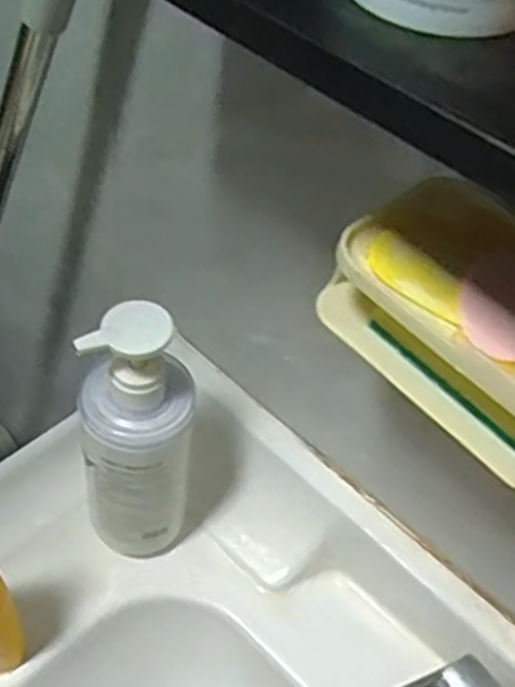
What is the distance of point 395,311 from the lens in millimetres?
337

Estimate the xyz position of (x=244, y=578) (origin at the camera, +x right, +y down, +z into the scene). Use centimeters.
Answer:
(-1.1, 19.0, 62.1)

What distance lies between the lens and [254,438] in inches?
24.89

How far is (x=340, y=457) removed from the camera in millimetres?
591

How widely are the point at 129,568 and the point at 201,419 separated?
138 millimetres

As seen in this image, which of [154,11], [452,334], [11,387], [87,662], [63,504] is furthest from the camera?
[11,387]

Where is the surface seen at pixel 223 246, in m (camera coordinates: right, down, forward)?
(-0.026, -0.069, 0.557)

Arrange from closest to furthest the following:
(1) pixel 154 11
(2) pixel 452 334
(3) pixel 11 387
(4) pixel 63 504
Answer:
(2) pixel 452 334 < (1) pixel 154 11 < (4) pixel 63 504 < (3) pixel 11 387

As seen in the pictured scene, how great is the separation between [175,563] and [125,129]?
0.34 metres

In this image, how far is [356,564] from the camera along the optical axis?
0.61m

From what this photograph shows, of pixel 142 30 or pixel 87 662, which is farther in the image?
pixel 87 662

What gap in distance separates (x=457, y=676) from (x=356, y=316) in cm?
27.7

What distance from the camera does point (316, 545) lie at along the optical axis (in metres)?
0.61

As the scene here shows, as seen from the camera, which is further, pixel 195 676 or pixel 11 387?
pixel 11 387

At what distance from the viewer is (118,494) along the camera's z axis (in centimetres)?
53.2

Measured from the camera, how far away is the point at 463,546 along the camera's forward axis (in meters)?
0.55

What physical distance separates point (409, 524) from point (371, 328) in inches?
9.78

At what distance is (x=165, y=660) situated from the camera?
0.61 metres

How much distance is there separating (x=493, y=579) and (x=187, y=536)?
0.23m

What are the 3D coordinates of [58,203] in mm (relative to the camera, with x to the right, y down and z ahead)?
(-214, -151, 815)

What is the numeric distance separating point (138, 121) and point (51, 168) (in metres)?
0.23

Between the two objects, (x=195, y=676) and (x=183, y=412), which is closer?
(x=183, y=412)

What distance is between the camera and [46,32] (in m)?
0.48
